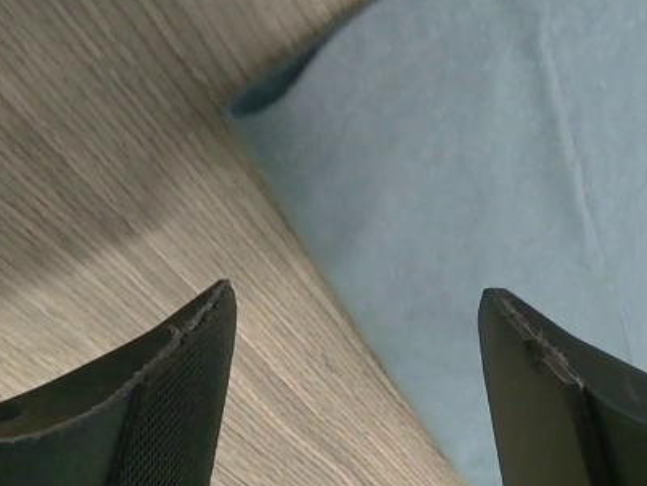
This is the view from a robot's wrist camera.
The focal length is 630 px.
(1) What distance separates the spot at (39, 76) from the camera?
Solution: About 14.1 cm from the camera.
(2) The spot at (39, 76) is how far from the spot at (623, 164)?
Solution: Roughly 24.7 cm.
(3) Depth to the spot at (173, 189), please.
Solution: Estimated at 16.7 cm.
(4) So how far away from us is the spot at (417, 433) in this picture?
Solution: 26.0 cm.
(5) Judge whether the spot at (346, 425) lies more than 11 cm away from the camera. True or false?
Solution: True.
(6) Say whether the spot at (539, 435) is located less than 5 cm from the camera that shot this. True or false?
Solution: False.
